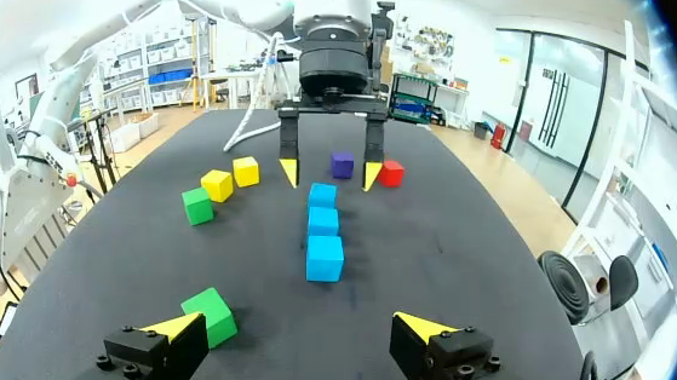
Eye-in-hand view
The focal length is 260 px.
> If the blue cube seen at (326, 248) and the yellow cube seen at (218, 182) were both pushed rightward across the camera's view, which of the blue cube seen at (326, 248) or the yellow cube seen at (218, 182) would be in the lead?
The blue cube
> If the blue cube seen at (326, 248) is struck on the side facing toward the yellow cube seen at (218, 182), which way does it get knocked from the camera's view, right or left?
Right
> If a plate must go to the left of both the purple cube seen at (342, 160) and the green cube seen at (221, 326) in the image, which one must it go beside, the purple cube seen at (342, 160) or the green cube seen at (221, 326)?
The green cube
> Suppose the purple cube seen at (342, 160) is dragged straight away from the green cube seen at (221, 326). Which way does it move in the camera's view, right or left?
Right
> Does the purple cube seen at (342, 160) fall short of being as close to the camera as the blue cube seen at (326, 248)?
Yes
